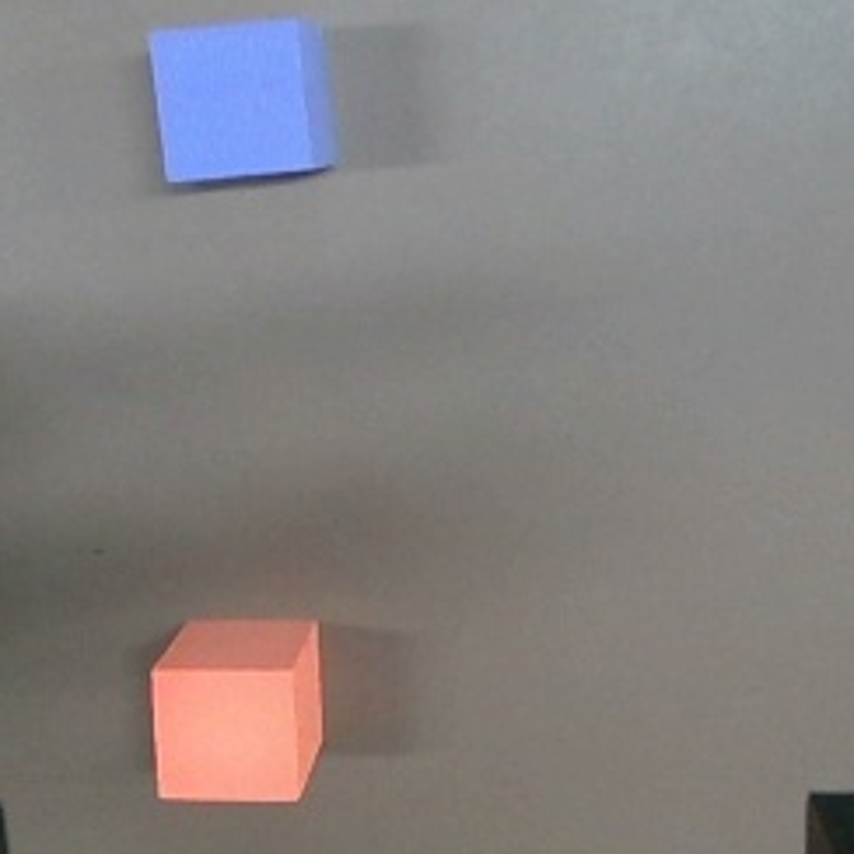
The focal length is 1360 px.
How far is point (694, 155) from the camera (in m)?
0.585
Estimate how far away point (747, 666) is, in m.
0.624
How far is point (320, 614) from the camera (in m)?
0.630
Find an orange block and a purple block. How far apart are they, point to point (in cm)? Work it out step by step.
Orange block: at (239, 708), depth ≈ 57.5 cm
Purple block: at (239, 103), depth ≈ 53.1 cm
Difference in the image plane ≈ 25.0 cm
Depth difference = 57.5 - 53.1 = 4.4 cm
Total distance = √(difference in the image plane² + depth difference²) = √(25.0² + 4.4²) = 25.4 cm
